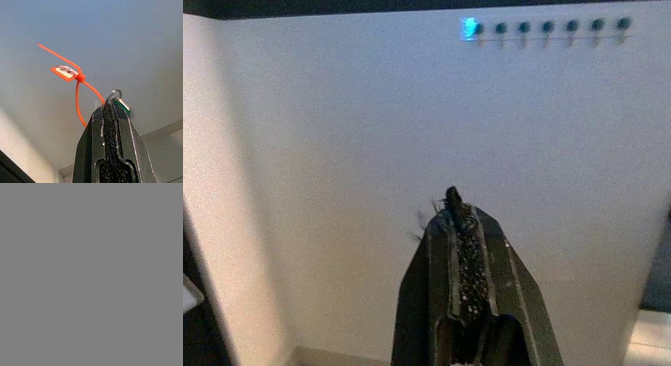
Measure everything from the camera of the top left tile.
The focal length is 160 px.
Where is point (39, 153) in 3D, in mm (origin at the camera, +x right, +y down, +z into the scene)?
(-254, 306, 773)

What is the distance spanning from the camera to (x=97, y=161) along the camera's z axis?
6.6cm

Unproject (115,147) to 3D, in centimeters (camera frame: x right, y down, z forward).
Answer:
(1.0, 2.4, 6.9)

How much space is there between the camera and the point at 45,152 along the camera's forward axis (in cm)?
78.6

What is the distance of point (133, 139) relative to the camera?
7.3 cm

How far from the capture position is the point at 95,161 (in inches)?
2.59

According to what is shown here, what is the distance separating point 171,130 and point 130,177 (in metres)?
1.00

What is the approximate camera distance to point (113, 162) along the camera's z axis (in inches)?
2.56

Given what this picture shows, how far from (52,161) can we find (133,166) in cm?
85.3

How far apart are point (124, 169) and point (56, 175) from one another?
0.89m

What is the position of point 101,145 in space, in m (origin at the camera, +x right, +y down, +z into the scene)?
(0.005, 0.024, 0.071)

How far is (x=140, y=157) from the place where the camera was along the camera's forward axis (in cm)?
6.7

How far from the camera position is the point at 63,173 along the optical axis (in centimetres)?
86.9

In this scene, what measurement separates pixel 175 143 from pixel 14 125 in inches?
32.88

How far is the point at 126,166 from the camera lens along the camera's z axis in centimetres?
6.2

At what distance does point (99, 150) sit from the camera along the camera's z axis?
0.07 m
